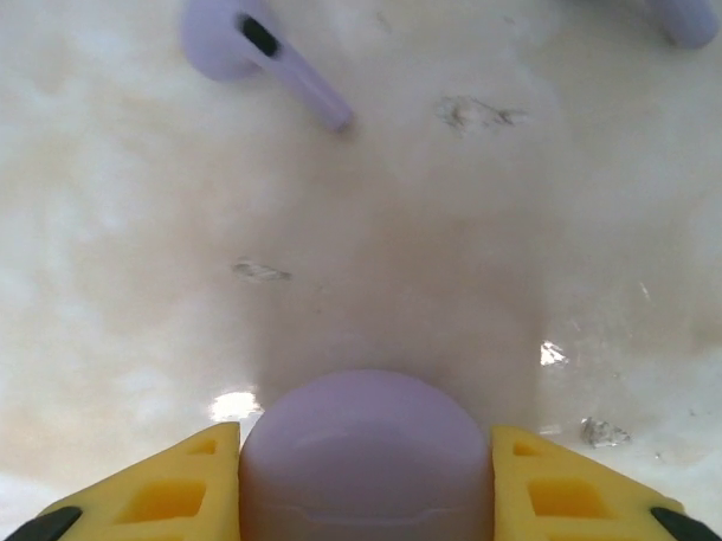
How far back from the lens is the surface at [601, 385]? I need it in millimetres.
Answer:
around 94 millimetres
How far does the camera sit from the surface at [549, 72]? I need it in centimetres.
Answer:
around 8.1 centimetres
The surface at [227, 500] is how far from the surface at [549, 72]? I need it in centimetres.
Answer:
around 8.7 centimetres
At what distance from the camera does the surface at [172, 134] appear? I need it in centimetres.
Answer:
around 9.1 centimetres
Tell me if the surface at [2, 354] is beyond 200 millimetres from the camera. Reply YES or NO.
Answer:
NO
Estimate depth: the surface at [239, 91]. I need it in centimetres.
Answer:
around 8.8 centimetres
